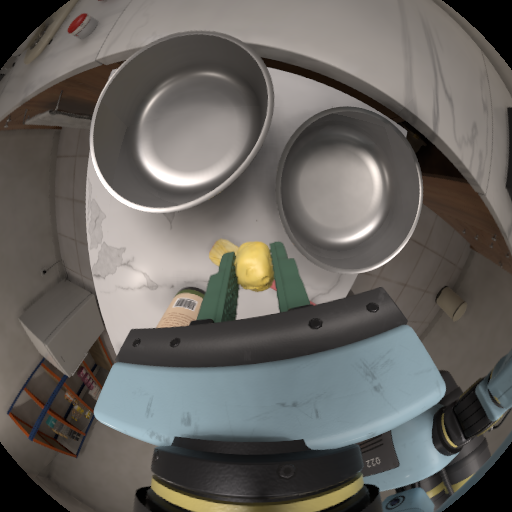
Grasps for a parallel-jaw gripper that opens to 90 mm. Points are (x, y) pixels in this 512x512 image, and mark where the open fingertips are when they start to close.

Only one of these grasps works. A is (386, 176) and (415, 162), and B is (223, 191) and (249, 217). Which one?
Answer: A

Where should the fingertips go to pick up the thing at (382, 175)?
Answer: [[261, 197], [310, 195]]

